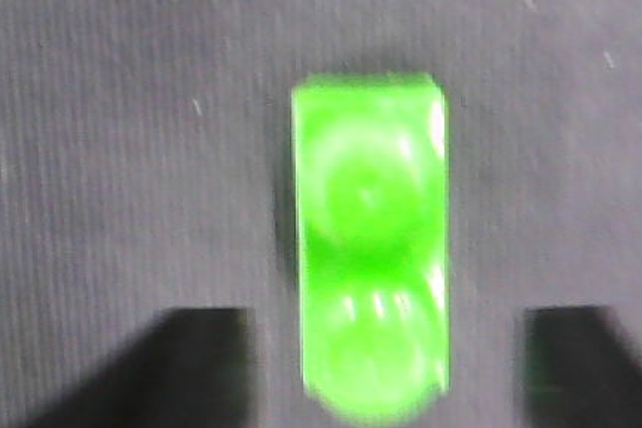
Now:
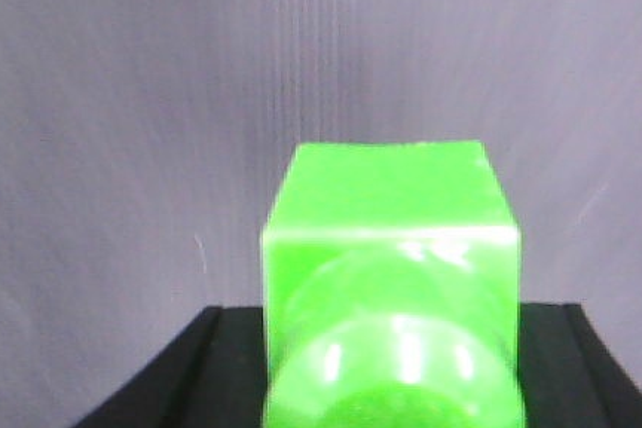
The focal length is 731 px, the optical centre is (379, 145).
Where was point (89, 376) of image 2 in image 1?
[86, 228]
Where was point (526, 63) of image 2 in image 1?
out of view
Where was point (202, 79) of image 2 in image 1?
out of view
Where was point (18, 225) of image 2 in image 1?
[0, 62]
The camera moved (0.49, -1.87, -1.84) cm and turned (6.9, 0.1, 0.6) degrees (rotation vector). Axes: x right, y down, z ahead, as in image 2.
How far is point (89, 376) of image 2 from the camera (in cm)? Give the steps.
In image 1: (86, 228)
Lens distortion: small
Corrected for the turn = (86, 228) rotated by (-6.9, -0.1, -0.6) degrees = (80, 322)
Parallax in y = 322 − 376 = -54 px
Pixels from centre = 322 − 145 = 177 px
Depth = (focal length × move down − pixels from centre × move ahead) ÷ parallax = (731 × (-1.87) − 177 × (-1.84)) ÷ (-54) = (-1366.97 − (-325.68)) ÷ (-54) = -1041.29 ÷ (-54) = 19.3 cm
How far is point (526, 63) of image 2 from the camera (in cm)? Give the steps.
In image 1: out of view, so can't triangulate
Depth by eye ≈ 18.8 cm
